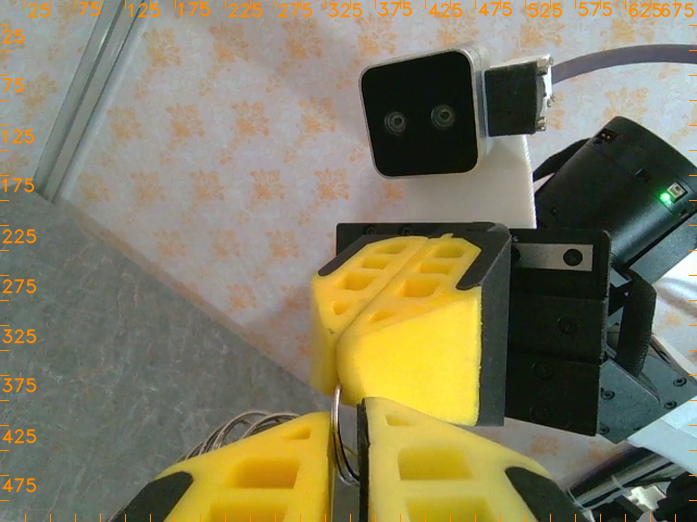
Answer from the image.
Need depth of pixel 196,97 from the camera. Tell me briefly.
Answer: Looking through the camera, pixel 196,97 is about 58 centimetres away.
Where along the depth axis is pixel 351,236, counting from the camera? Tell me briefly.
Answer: By my estimate, pixel 351,236 is 18 centimetres from the camera.
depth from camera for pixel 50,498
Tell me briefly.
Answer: The range from the camera to pixel 50,498 is 39 centimetres.
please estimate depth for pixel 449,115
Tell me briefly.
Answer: By my estimate, pixel 449,115 is 15 centimetres from the camera.
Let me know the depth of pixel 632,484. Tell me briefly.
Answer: The range from the camera to pixel 632,484 is 70 centimetres.
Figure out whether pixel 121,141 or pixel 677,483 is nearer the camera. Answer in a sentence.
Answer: Looking at pixel 677,483 and pixel 121,141, the camera sits closer to pixel 677,483.
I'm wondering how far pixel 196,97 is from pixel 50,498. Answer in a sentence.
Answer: Measured point to point, pixel 50,498 and pixel 196,97 are 49 centimetres apart.
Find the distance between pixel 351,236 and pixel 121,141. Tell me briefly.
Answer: Pixel 351,236 and pixel 121,141 are 58 centimetres apart.
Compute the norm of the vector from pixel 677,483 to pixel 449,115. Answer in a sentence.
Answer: The actual distance between pixel 677,483 and pixel 449,115 is close to 42 centimetres.
